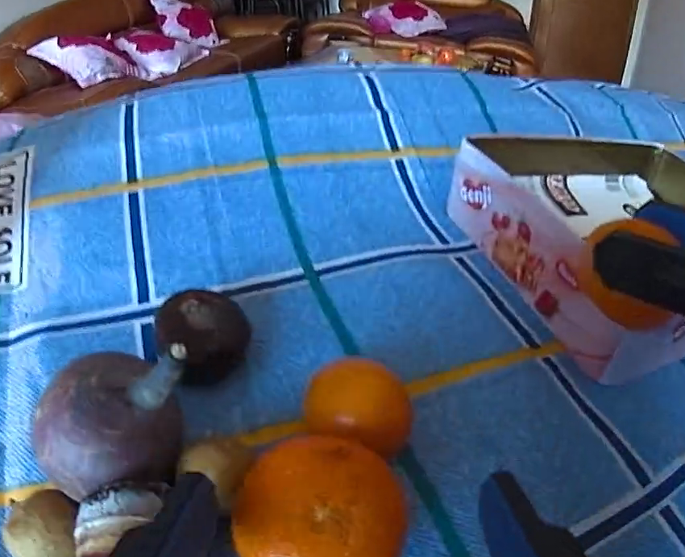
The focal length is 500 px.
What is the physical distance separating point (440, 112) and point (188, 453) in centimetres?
27.5

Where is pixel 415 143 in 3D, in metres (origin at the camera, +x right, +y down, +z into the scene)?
(0.046, -0.087, 0.306)

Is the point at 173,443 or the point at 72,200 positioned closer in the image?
the point at 173,443

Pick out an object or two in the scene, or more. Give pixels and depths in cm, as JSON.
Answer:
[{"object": "large orange", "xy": [321, 521], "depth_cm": 10.3}, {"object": "dark round fruit", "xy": [204, 328], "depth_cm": 17.6}, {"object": "big purple fruit", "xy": [103, 433], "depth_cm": 11.4}, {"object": "box", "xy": [490, 207], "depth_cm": 24.1}]

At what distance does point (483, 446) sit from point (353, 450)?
0.06 metres

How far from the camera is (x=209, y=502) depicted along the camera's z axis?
0.325ft

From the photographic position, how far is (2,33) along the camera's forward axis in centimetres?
177.5

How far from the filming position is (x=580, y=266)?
18.5 centimetres

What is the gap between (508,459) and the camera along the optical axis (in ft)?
0.50

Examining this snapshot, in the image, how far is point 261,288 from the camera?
0.736 feet

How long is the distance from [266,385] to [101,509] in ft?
0.28

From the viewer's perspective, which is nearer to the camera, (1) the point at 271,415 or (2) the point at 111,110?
(1) the point at 271,415

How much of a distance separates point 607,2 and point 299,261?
4528 mm

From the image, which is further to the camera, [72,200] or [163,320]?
[72,200]

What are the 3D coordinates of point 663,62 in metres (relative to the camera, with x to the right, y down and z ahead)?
(2.501, -1.835, 3.048)

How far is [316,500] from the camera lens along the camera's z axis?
106 mm

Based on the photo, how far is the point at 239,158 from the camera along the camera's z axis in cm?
27.1

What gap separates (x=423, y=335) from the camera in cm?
20.2
